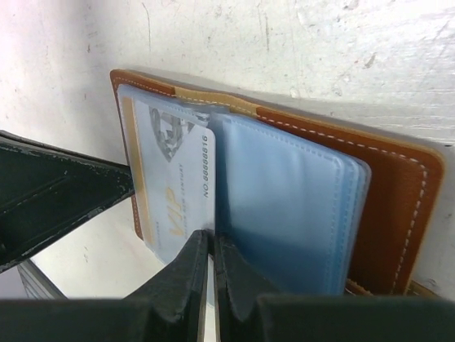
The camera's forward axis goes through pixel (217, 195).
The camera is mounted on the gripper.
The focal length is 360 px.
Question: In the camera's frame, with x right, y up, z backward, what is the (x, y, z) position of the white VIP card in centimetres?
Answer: -1.9, 1.5, -15.0

